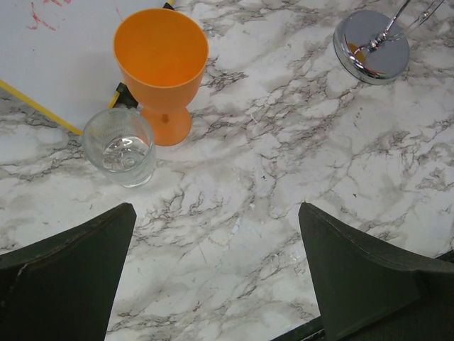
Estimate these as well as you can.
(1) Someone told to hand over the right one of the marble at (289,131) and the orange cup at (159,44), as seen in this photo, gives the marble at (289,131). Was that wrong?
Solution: No
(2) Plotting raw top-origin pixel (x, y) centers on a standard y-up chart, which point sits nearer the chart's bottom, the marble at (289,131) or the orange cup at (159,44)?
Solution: The orange cup
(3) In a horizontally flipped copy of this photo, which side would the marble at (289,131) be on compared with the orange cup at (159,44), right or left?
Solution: Left
